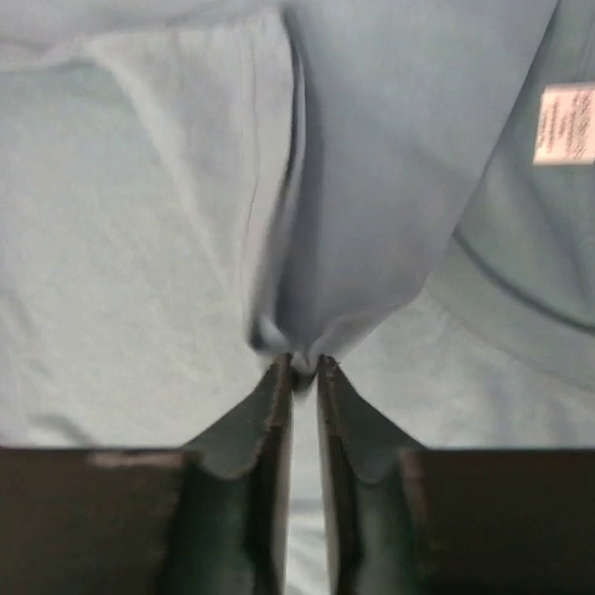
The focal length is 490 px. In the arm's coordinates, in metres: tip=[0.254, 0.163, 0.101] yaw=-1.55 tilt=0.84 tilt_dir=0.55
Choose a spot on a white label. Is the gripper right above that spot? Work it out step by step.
White label: at (573, 108)
Going straight down, the gripper lands at: (400, 315)
Gap right in the image ≈ 0.066 m
Gap up in the image ≈ 0.084 m
Image right, in the arm's axes = (cos(yaw), sin(yaw)) = (cos(-1.55), sin(-1.55)) = (0.021, -1.000)
Image up, in the arm's axes = (-sin(yaw), cos(yaw)) = (1.000, 0.021)
Move = gap right * image right + gap up * image up = 0.066 * (0.021, -1.000) + 0.084 * (1.000, 0.021) = (0.085, -0.064) m
Goal = tip + move = (0.254, 0.163) + (0.085, -0.064) = (0.339, 0.099) m
Distance to move = sqrt(0.085^2 + (-0.064)^2) = 0.106 m
Lined up (within 0.02 m)? 0.106 >= 0.02, so no
